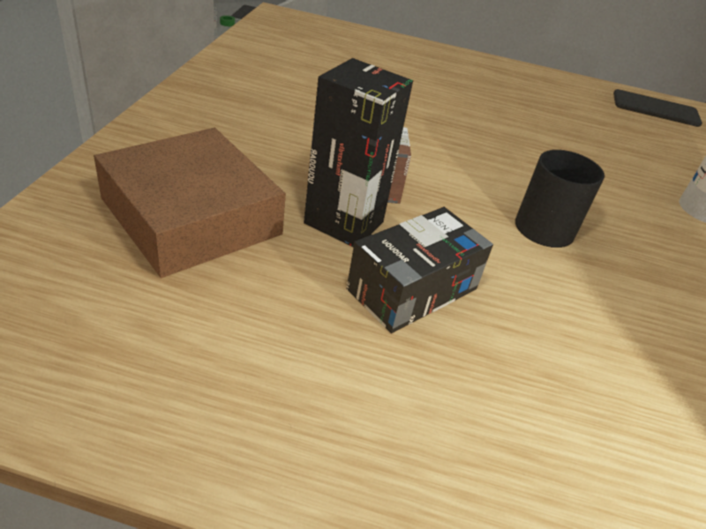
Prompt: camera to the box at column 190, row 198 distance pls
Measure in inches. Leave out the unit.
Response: 24.8

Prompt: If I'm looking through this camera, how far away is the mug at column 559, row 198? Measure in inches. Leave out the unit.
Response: 27.9

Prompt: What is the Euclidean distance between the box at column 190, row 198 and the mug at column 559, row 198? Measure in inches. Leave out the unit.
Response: 16.8

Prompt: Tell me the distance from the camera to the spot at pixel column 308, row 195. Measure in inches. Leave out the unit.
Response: 27.3

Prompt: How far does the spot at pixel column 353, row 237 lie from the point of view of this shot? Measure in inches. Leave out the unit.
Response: 27.2

